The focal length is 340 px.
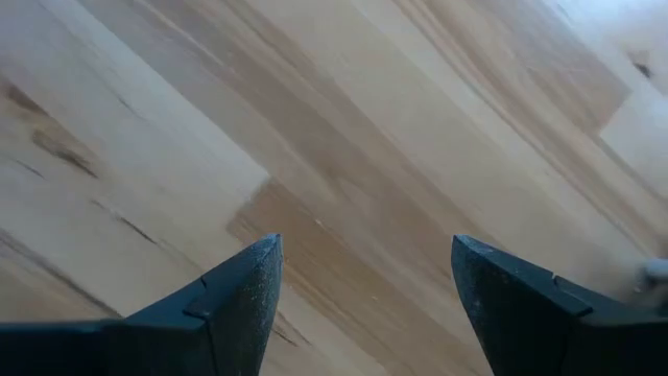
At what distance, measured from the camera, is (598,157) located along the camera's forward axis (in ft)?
0.59

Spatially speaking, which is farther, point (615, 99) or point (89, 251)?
point (615, 99)

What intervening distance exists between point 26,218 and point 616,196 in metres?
0.28

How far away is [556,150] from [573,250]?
0.05m

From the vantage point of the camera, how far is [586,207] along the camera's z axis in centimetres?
17.8

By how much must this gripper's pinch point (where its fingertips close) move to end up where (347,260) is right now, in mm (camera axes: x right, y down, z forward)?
(-7, 15, 50)

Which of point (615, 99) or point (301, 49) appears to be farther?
point (615, 99)

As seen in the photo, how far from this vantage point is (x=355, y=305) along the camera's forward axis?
15.9 centimetres

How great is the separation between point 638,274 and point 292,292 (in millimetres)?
184

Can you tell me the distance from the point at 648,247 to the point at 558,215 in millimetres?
57

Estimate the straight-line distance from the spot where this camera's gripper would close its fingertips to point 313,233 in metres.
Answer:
0.05

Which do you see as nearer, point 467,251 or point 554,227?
point 467,251

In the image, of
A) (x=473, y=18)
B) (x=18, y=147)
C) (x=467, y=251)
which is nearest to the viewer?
(x=467, y=251)

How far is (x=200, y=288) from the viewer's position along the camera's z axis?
2.76 inches

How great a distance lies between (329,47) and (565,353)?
0.15 metres

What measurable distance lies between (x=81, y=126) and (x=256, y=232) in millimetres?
88

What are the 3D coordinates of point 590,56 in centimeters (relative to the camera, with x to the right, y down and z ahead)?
(13.6, -7.2, 18.1)

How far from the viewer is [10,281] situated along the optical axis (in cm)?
14.0

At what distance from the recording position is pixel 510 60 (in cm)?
17.4

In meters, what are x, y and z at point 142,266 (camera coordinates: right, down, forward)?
(-0.086, 0.034, 0.147)

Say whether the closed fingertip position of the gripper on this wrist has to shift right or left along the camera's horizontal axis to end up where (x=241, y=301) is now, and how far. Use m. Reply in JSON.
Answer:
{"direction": "left", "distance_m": 0.032}

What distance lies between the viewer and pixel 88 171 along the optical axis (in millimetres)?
145

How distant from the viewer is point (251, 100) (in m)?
0.16

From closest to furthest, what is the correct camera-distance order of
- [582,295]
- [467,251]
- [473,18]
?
[582,295], [467,251], [473,18]

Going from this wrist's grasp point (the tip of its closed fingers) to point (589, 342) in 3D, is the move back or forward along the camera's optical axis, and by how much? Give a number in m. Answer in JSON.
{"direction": "back", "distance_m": 0.054}

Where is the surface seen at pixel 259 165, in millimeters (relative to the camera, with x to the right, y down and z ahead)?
(-36, -11, 155)

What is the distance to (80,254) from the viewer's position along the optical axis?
14.4cm
